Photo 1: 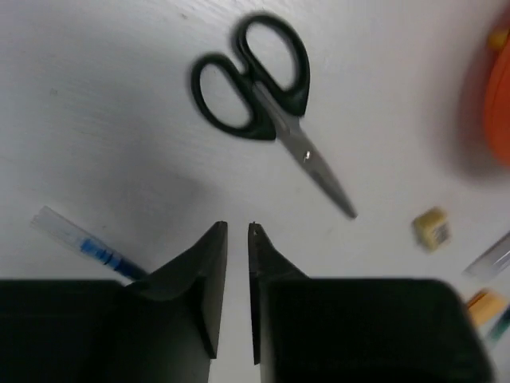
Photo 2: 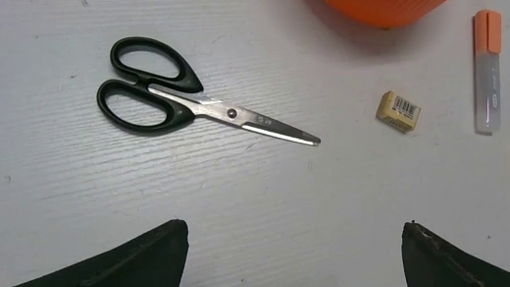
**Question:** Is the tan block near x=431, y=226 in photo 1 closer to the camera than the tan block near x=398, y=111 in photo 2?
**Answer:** yes

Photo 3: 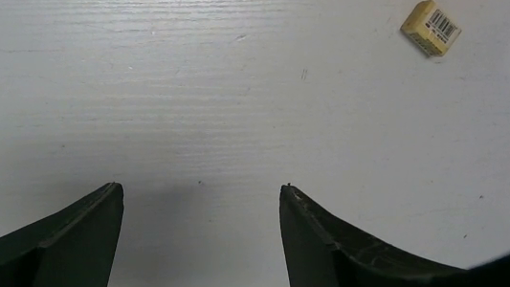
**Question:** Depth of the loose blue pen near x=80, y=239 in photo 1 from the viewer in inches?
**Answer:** approximately 7.7 in

